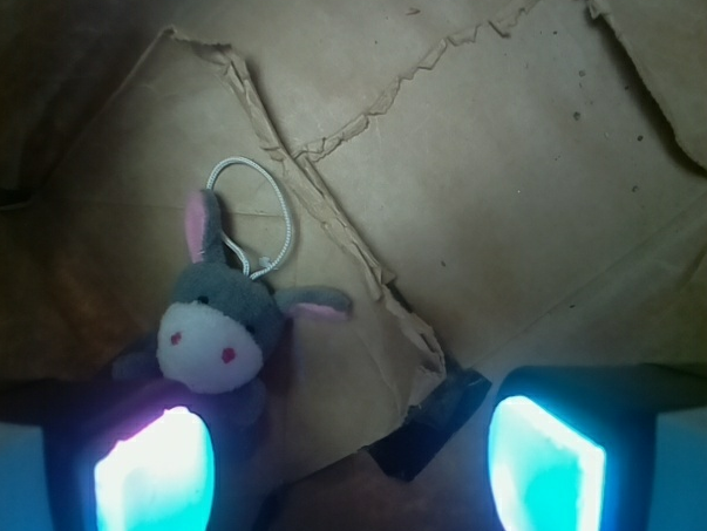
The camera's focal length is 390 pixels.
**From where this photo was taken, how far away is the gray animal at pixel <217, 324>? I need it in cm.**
I'd say 11.4 cm.

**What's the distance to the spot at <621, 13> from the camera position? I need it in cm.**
It's roughly 11.7 cm from the lens.

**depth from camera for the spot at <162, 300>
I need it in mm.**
Roughly 146 mm from the viewpoint.

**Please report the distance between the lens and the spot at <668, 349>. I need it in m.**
It's roughly 0.125 m from the lens.

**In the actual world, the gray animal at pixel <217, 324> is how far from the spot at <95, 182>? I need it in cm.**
The distance is about 7.9 cm.

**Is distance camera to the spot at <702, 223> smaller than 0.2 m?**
Yep

